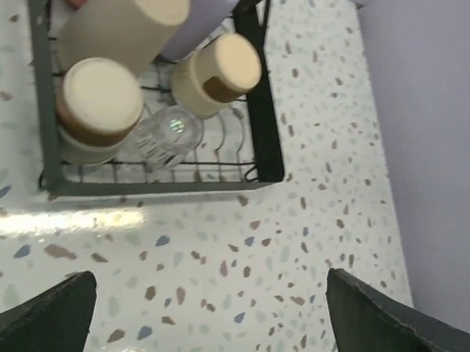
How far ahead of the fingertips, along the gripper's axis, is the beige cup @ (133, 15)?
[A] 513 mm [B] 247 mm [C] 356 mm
B
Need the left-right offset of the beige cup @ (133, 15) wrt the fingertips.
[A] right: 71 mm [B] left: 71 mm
B
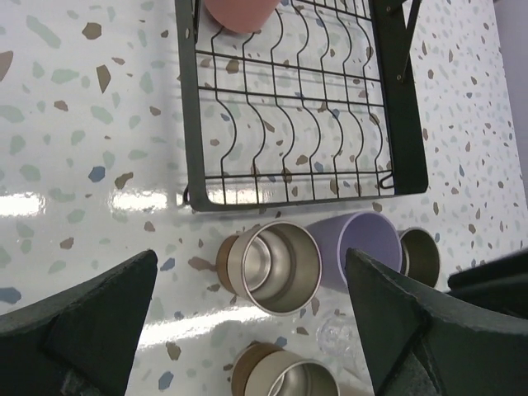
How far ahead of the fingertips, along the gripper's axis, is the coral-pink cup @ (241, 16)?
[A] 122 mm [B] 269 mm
B
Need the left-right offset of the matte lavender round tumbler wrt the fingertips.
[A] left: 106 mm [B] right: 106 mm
B
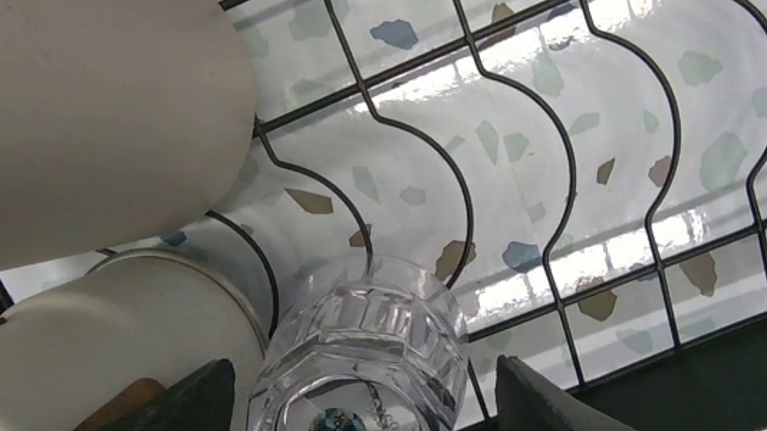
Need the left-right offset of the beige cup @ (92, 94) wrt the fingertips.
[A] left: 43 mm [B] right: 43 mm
A
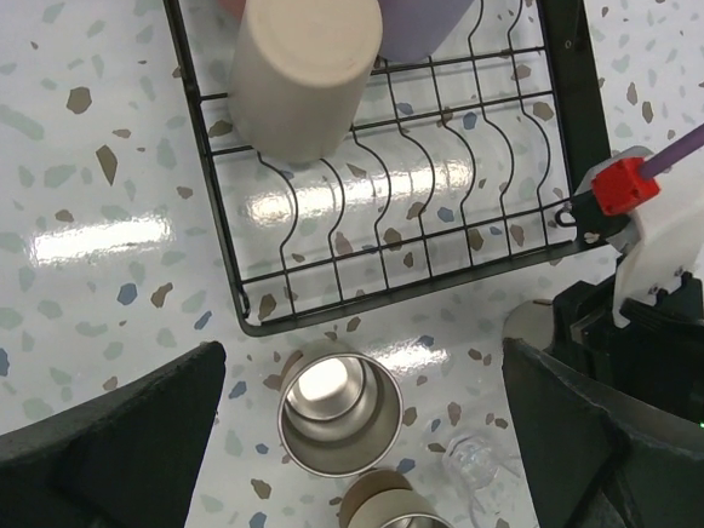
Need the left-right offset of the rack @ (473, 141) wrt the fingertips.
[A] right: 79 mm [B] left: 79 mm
A
